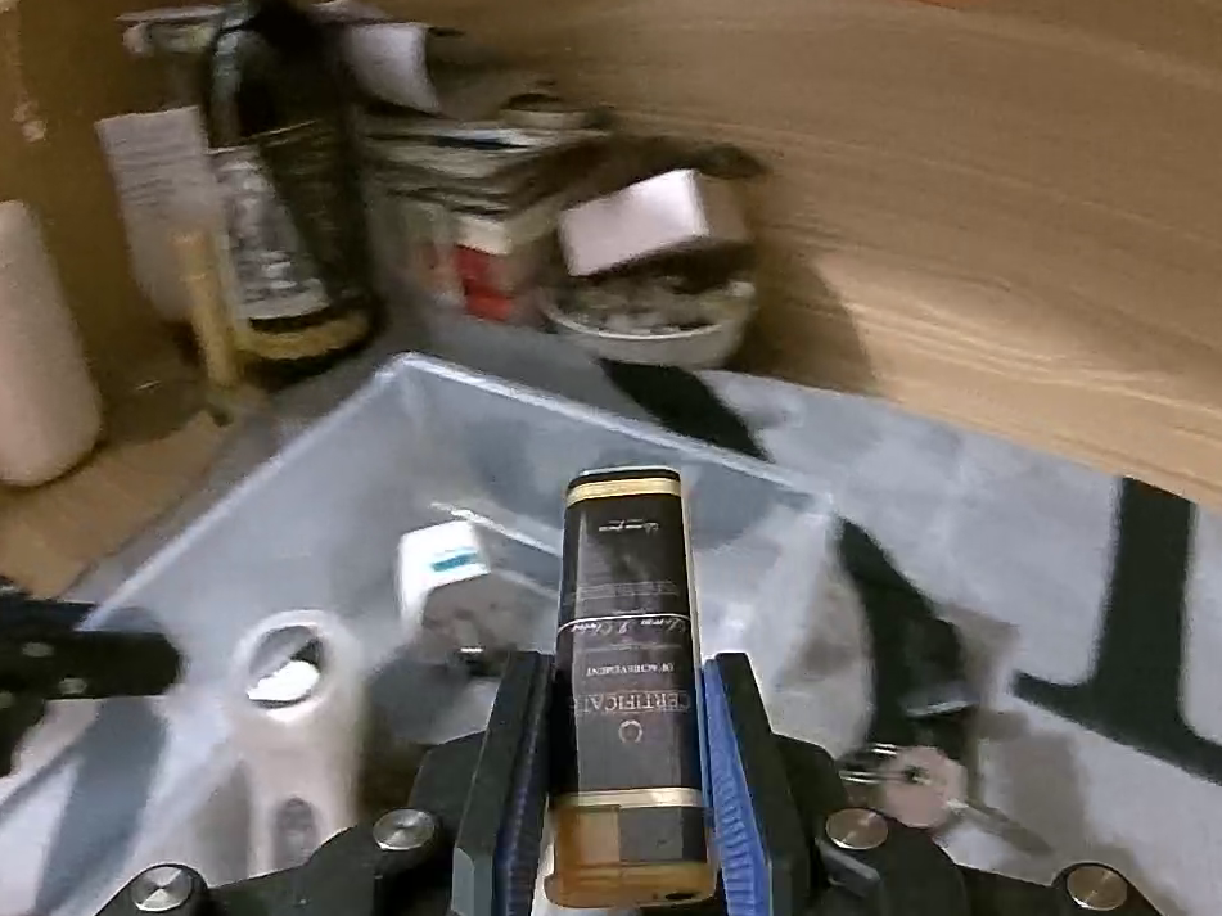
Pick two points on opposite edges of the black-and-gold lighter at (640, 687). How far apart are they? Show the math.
True span ≈ 2.1 cm
Opposite edges: (560, 687), (697, 687)
Span in the image = 697 − 560 = 137 px
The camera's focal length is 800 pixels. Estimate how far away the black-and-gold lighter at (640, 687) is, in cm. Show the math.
Depth = focal length × true span / span in the image = 800 × 2.1 / 137 = 12.3 cm
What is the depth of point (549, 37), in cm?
40.5
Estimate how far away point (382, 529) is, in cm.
29.5
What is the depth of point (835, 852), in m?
0.076
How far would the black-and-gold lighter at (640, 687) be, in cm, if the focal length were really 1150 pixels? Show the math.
Depth = focal length × true span / span in the image = 1150 × 2.1 / 137 = 17.6 cm
